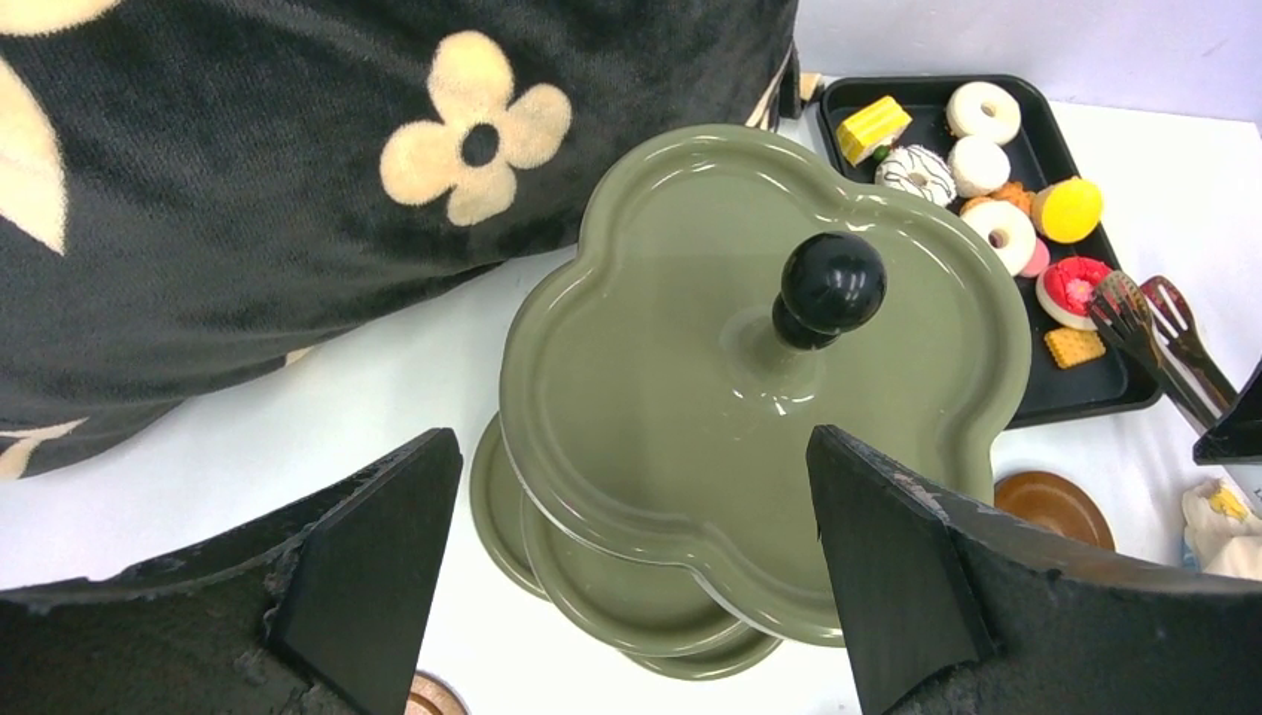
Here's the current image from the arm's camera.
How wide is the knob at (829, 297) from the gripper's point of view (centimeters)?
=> 3.9cm
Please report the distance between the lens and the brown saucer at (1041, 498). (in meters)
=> 0.497m
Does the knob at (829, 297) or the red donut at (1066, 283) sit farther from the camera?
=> the red donut
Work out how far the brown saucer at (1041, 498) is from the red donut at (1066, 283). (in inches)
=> 7.3in
